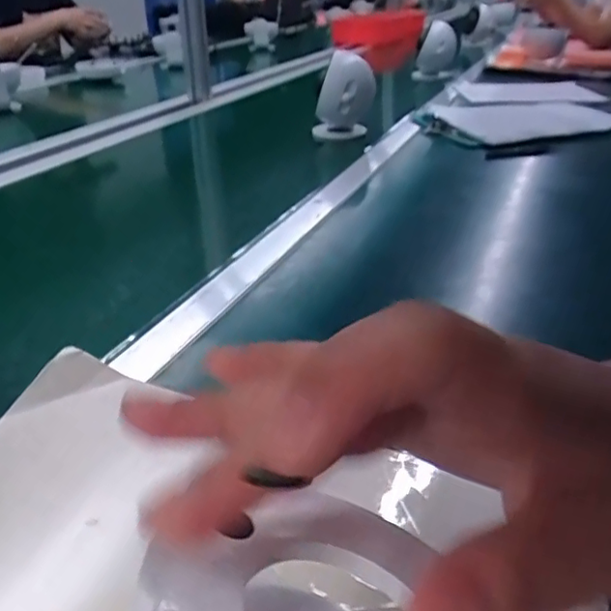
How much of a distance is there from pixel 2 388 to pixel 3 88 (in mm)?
911

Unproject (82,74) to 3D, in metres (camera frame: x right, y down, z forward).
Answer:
(-0.540, -0.559, 1.436)

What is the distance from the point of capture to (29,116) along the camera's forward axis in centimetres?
168.9

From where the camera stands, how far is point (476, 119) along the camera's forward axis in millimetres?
1292

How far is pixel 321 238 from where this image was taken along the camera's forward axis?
0.63 m

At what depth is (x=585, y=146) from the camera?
0.98 m

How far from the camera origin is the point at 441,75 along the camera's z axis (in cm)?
142.2

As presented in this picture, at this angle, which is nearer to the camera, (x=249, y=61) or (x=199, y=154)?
(x=199, y=154)

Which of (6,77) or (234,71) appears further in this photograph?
(234,71)

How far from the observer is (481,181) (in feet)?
2.59

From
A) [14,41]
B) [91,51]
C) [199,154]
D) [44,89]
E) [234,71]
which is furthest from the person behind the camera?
[234,71]

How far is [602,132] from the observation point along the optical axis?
1.05 m

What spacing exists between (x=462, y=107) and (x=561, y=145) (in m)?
0.36

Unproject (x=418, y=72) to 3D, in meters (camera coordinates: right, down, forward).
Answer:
(0.280, -0.580, 1.471)

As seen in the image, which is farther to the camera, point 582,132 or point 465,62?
point 465,62

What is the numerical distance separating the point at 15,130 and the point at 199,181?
0.37 m

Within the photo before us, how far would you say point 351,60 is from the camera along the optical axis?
0.90m

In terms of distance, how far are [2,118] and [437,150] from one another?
2.691ft

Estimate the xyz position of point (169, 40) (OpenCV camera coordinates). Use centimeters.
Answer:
(-33.1, -64.7, 144.3)

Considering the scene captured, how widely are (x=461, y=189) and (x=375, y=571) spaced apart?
2.264 ft

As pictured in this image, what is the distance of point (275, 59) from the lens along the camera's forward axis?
193.2cm

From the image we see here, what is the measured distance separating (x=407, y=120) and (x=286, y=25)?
132.6cm

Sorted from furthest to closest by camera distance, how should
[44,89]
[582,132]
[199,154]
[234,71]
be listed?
[234,71], [44,89], [199,154], [582,132]
